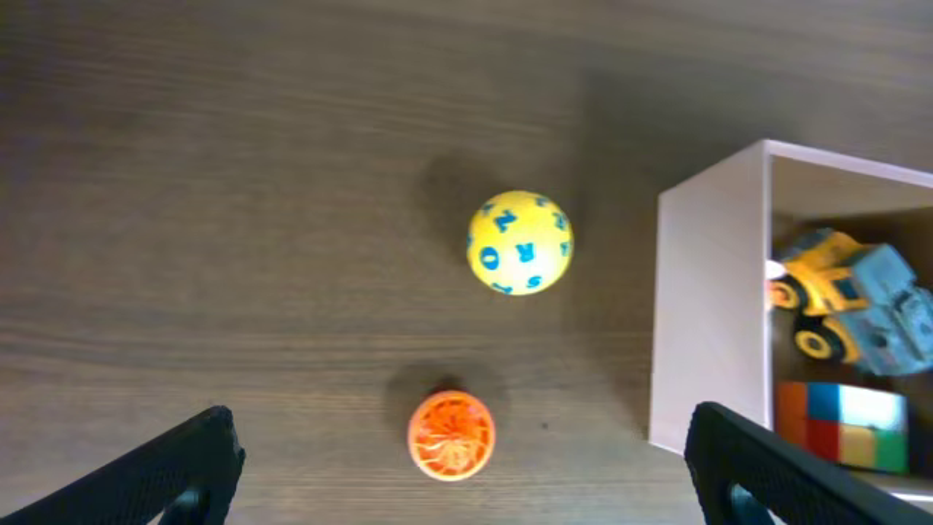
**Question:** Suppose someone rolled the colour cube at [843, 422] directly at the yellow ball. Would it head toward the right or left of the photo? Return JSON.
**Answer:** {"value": "left"}

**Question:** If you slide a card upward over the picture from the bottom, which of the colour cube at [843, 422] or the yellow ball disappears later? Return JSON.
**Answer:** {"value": "the yellow ball"}

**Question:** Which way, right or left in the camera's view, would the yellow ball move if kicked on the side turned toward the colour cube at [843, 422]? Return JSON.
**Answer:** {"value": "left"}

